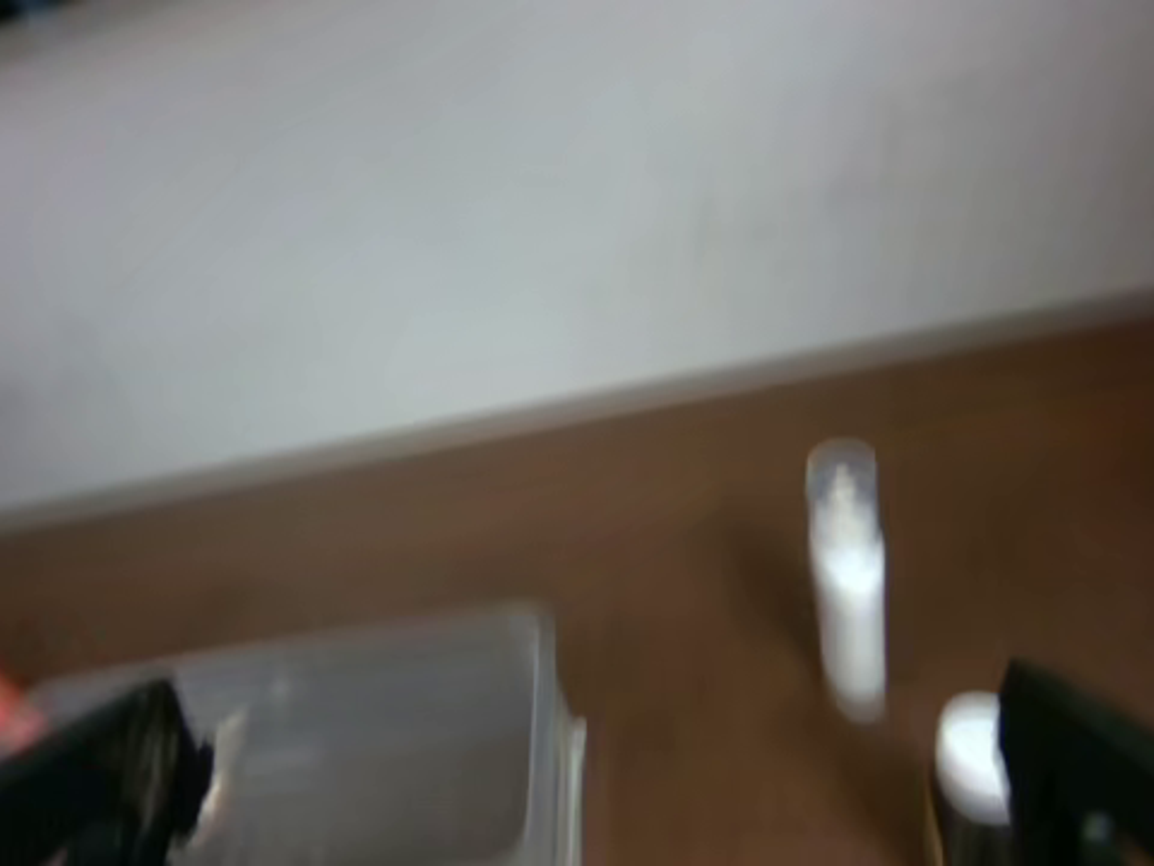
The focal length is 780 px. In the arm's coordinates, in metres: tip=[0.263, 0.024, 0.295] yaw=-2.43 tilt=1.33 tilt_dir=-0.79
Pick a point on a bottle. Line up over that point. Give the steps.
Bottle: at (864, 653)
Going straight down, the gripper lands: below the picture
Gap right in the picture ≈ 0.080 m
Gap up in the picture ≈ 0.177 m
Picture right, in the arm's axes = (cos(yaw), sin(yaw)) = (cos(-2.43), sin(-2.43)) = (-0.757, -0.653)
Picture up, in the arm's axes = (-sin(yaw), cos(yaw)) = (0.653, -0.757)
Move = gap right × picture right + gap up × picture up = 0.080 × (-0.757, -0.653) + 0.177 × (0.653, -0.757) = (0.055, -0.186) m
Goal = tip + move = (0.263, 0.024) + (0.055, -0.186) = (0.318, -0.162) m
Length of the move = √(0.055² + (-0.186)²) = 0.194 m
Lined up before moving (within 0.02 m)? 0.194 ≥ 0.02, so no
